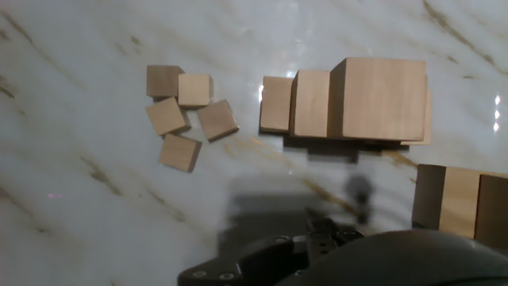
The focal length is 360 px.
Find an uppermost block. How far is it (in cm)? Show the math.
Pixel: (161, 74)
Opposite edges: (147, 81), (178, 82)
Size in pixels = √((178 − 147)² + (82 − 81)²) = 31 px
Real size ≈ 2.9 cm
Depth = focal length × real size ÷ size in pixels = 360 × 2.9 ÷ 31 = 33.7 cm
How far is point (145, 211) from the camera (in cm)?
36.5
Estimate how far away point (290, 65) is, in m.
0.365
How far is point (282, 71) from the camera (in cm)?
36.5
